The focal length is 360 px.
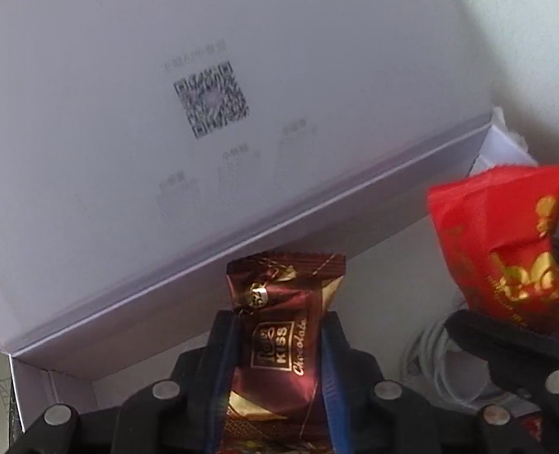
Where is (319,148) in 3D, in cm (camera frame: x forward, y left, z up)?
(11.5, -1.3, 2.5)

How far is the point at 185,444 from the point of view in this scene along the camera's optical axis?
2.58 inches

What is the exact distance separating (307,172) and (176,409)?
8.0cm

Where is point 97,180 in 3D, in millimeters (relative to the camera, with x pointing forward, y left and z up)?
(100, 55, 14)

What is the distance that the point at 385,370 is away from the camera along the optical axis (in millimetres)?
140

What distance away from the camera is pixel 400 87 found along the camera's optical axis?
0.118 metres

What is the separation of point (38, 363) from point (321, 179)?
12.7 centimetres

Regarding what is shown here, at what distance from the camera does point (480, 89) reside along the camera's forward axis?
0.127 meters

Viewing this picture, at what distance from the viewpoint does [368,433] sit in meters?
0.069

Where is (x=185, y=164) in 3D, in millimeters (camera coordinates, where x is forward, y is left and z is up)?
(105, 28, 19)

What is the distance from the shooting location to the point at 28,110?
9.0cm

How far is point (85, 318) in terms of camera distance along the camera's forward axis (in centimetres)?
10.6

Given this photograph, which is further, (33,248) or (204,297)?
(204,297)

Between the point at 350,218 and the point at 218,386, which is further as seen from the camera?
the point at 350,218

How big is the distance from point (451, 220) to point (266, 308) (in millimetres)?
67

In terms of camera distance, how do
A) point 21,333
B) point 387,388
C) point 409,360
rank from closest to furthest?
point 387,388 → point 21,333 → point 409,360

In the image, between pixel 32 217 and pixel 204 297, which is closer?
pixel 32 217

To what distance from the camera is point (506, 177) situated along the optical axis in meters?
0.091

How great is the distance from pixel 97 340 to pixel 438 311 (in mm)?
143

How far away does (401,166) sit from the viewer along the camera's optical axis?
126mm

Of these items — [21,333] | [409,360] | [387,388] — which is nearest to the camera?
[387,388]

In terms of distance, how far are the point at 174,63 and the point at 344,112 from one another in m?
0.057

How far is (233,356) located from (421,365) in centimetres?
7.9
